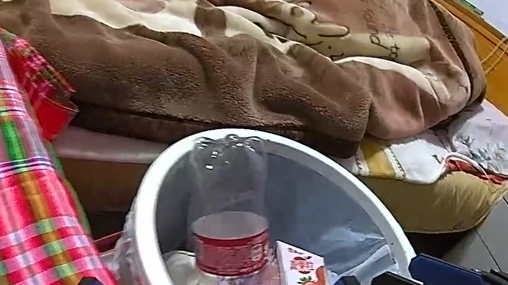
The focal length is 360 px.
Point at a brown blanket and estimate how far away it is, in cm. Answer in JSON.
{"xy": [174, 37], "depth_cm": 53.3}
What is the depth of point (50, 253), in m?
0.183
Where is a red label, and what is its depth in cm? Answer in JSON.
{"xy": [236, 257], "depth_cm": 25.9}
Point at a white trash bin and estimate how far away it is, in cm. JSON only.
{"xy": [321, 209], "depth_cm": 35.3}
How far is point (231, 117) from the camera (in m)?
0.509
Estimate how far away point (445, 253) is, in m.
0.987
